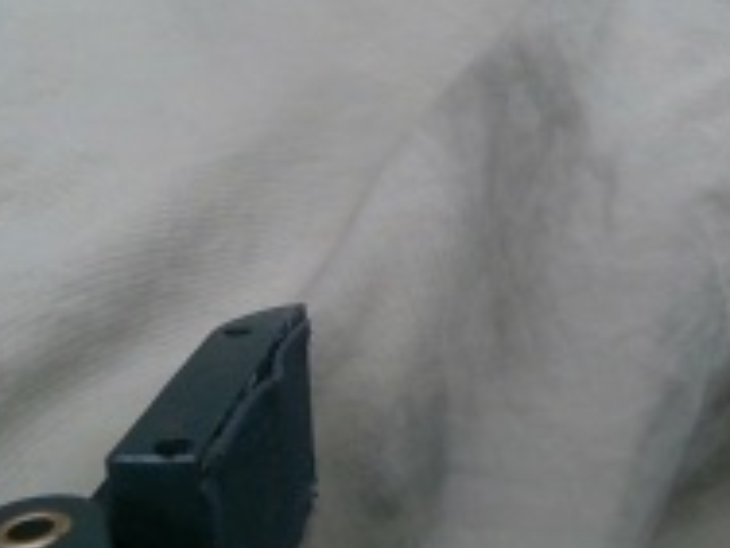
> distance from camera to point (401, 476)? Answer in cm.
~9.4 cm
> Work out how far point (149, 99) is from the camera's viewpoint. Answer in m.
~0.138 m
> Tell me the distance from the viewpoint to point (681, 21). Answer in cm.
~13.9 cm
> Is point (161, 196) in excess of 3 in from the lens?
yes
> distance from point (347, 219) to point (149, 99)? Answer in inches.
~1.6 in
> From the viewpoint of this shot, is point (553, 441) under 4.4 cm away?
no
